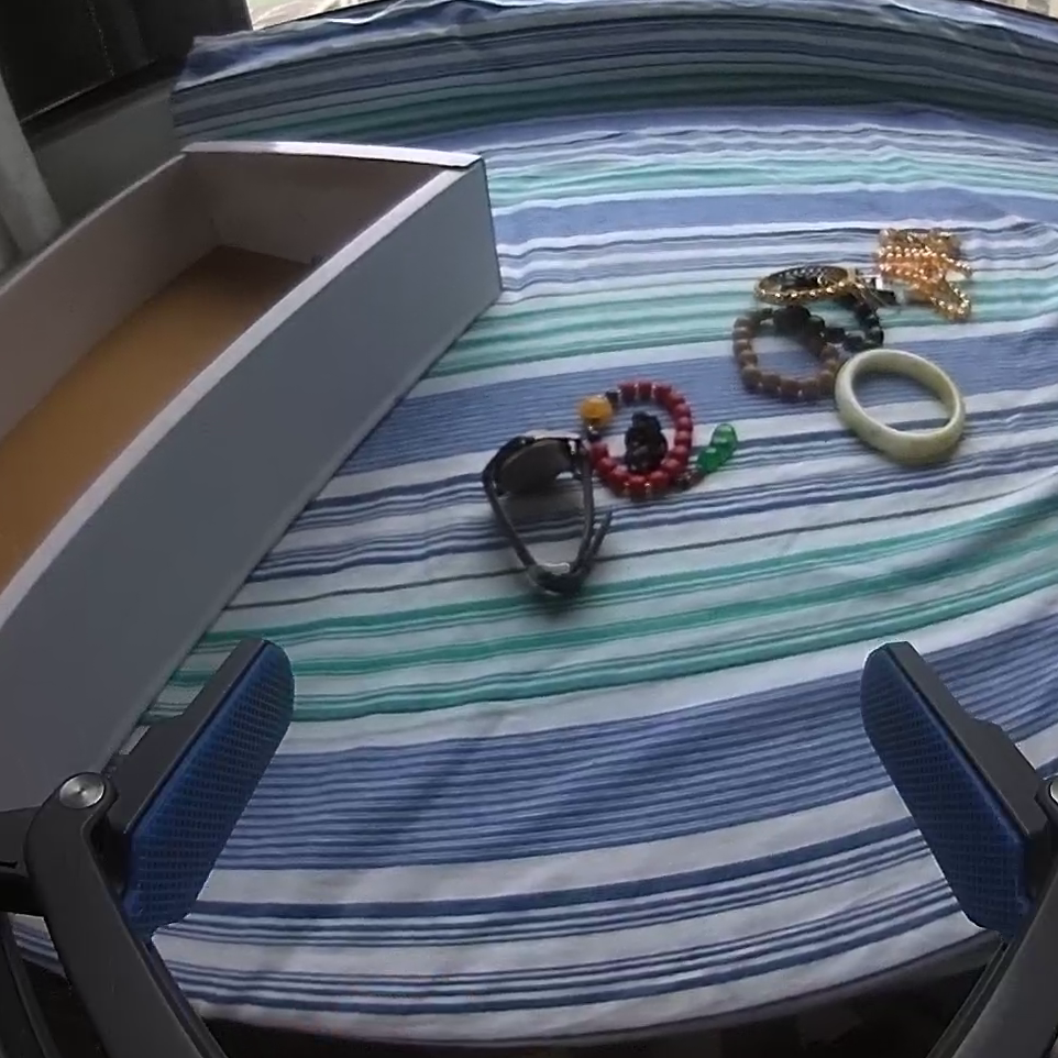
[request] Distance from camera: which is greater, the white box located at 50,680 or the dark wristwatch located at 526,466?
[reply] dark wristwatch
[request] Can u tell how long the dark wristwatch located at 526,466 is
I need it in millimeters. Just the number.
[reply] 73
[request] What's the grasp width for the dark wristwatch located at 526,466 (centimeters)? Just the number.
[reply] 4.6
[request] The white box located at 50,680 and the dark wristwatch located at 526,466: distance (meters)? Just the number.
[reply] 0.237
